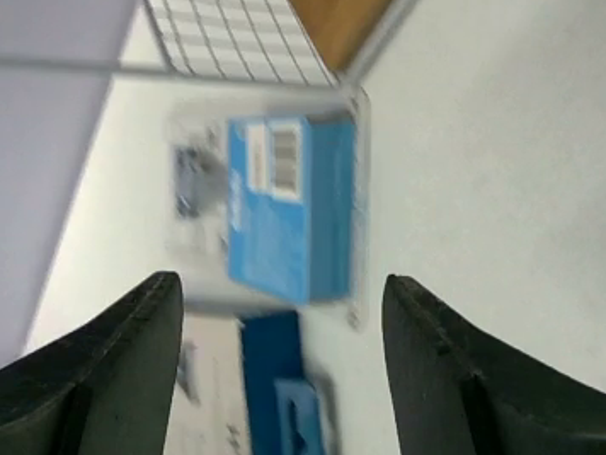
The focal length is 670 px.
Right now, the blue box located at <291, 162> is 14.0 centimetres from the gripper tips.
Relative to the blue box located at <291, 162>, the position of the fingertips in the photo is lower.
